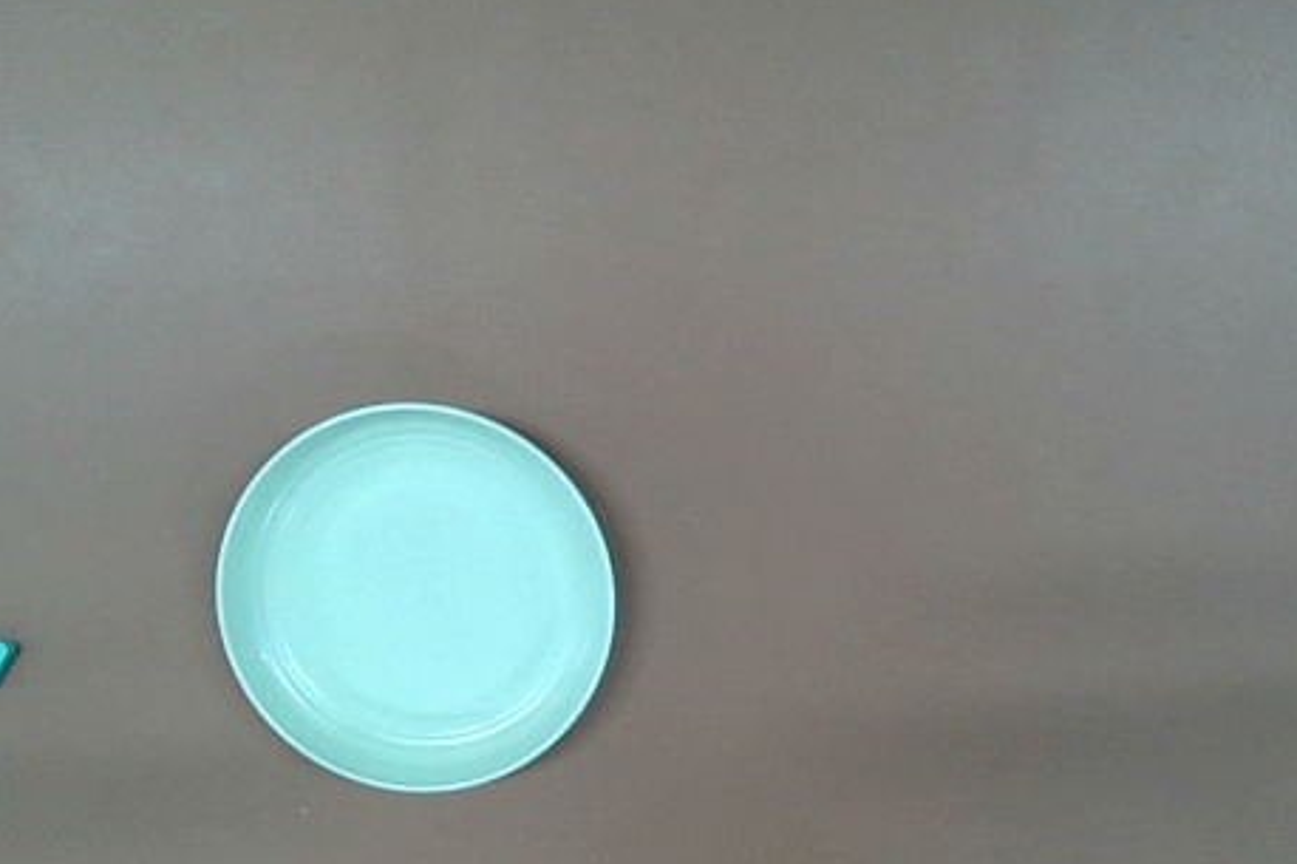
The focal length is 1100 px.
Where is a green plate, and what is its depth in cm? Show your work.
Pixel: (412, 596)
Endpoints: (216, 597), (615, 597)
Span in pixels = 615 - 216 = 399 px
Physical span ~ 19.9 cm
Distance from the camera = focal length * physical span / span in pixels = 1100 * 19.9 / 399 = 54.9 cm
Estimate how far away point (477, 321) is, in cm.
54.1
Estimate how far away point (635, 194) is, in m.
0.528
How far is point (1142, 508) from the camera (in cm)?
55.1
